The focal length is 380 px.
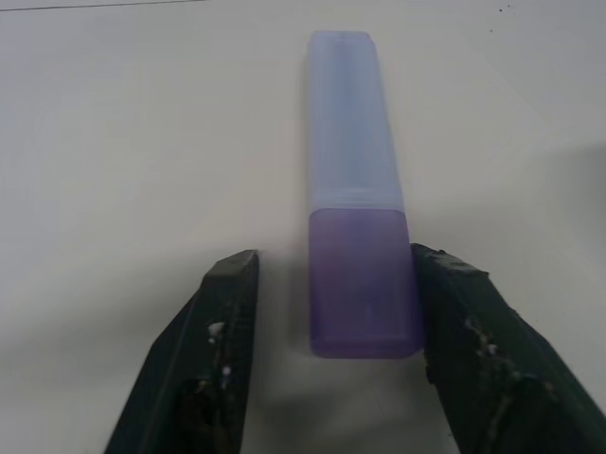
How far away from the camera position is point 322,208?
10.0 centimetres

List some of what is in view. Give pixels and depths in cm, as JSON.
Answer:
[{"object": "purple marker", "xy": [356, 236], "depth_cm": 9.4}]

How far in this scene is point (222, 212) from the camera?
0.369 feet

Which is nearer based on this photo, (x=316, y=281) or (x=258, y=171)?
(x=316, y=281)

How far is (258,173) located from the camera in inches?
4.73

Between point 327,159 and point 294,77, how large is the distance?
5.4 cm

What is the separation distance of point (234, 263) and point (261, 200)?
2.6 centimetres

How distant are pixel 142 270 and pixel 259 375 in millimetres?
44

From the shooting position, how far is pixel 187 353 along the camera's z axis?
0.206 feet

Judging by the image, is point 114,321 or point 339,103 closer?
point 114,321

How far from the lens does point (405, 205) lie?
0.383ft

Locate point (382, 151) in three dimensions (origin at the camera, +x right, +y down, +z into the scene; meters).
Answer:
(0.023, -0.023, 0.110)

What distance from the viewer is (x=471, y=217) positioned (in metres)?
0.114

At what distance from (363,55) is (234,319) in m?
0.107

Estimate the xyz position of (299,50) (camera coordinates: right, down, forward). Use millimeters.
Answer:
(-2, -74, 152)

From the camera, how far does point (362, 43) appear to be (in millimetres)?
137

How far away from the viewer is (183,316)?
0.077m

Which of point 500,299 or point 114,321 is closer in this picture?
point 500,299
